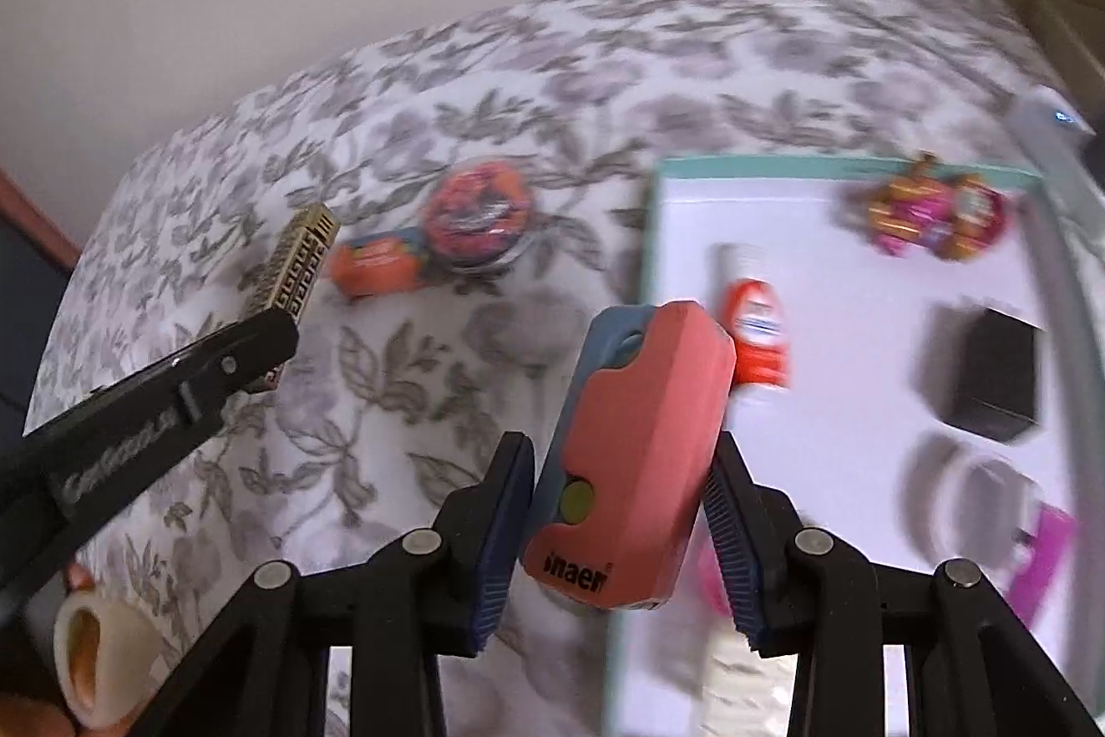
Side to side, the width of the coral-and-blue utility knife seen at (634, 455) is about 3.4 centimetres.
